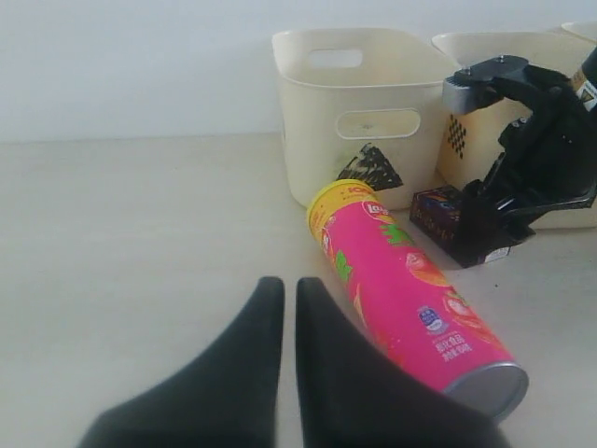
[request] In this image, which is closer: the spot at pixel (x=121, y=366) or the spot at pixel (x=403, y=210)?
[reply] The spot at pixel (x=121, y=366).
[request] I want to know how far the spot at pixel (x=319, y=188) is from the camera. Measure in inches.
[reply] About 18.6in.
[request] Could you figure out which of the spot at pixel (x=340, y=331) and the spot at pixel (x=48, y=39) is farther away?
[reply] The spot at pixel (x=48, y=39).
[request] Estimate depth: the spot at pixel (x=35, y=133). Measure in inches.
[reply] About 25.2in.
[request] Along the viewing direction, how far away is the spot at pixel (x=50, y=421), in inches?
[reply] About 11.7in.
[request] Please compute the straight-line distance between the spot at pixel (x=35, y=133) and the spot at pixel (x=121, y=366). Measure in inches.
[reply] About 17.4in.
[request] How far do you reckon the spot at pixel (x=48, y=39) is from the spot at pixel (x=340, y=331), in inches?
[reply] About 24.8in.
